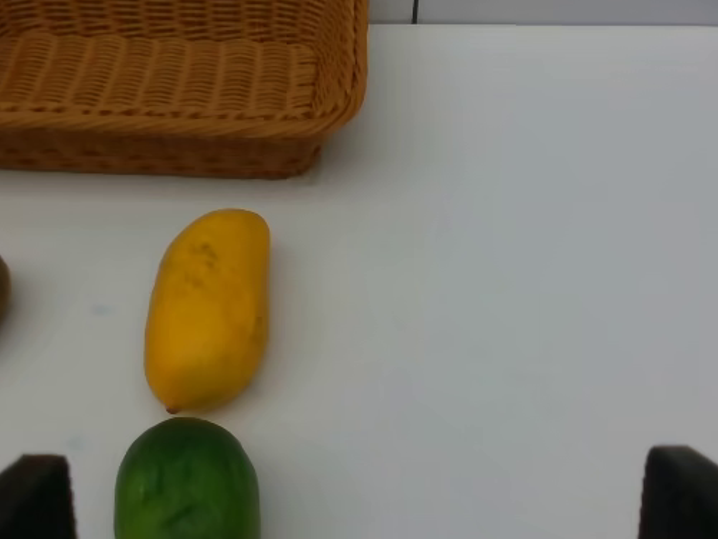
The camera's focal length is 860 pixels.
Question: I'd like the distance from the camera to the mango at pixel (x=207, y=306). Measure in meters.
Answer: 0.404 meters

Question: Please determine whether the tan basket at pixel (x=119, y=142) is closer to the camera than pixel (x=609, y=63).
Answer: Yes

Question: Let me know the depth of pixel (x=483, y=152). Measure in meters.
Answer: 0.550 meters

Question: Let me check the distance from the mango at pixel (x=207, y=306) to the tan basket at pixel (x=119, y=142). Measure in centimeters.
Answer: 13.5 centimeters

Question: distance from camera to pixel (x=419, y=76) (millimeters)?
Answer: 598 millimeters

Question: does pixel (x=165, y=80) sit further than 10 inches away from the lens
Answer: Yes

